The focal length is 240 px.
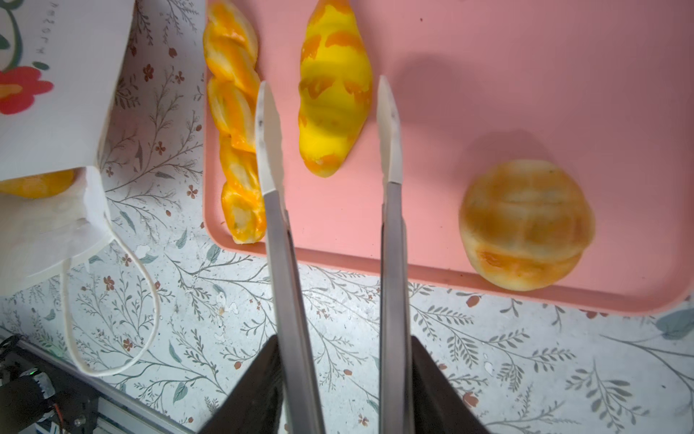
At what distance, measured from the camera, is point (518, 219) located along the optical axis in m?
0.14

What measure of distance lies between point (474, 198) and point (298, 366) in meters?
0.14

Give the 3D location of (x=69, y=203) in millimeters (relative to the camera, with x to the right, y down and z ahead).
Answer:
(-228, -6, 200)

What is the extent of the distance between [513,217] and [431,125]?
9.1cm

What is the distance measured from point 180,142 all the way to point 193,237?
99mm

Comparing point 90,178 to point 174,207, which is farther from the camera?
point 174,207

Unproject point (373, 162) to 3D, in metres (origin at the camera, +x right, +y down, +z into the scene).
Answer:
(0.025, -0.039, 0.209)

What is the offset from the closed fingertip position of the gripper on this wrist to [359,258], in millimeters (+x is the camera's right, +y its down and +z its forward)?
(14, -11, 124)

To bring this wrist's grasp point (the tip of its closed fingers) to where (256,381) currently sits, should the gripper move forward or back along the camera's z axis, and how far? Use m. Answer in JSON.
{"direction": "back", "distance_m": 0.025}

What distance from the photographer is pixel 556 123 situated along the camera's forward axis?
0.17m

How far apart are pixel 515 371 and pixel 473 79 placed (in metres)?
0.22

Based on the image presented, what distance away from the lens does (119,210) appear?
11.75 inches

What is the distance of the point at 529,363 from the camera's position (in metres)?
0.19

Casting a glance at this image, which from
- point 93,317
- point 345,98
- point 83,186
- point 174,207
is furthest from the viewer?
point 93,317

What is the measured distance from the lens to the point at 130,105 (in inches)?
11.08

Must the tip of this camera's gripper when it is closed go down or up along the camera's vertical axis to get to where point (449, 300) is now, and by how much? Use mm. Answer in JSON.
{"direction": "down", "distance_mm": 20}

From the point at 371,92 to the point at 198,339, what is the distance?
308mm

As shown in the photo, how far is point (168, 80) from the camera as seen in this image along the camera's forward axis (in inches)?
10.40

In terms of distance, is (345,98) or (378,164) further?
(378,164)

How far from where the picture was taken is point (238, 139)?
0.694ft

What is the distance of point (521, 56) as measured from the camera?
0.17m

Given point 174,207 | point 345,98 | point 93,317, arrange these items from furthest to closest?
point 93,317, point 174,207, point 345,98

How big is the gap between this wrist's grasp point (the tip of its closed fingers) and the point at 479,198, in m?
0.12

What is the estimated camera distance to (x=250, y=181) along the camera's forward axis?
0.694 ft

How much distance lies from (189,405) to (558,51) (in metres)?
0.48

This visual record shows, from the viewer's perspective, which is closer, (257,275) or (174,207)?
(257,275)

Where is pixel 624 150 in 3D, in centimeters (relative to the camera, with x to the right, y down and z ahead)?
(19.0, -3.8, 16.4)
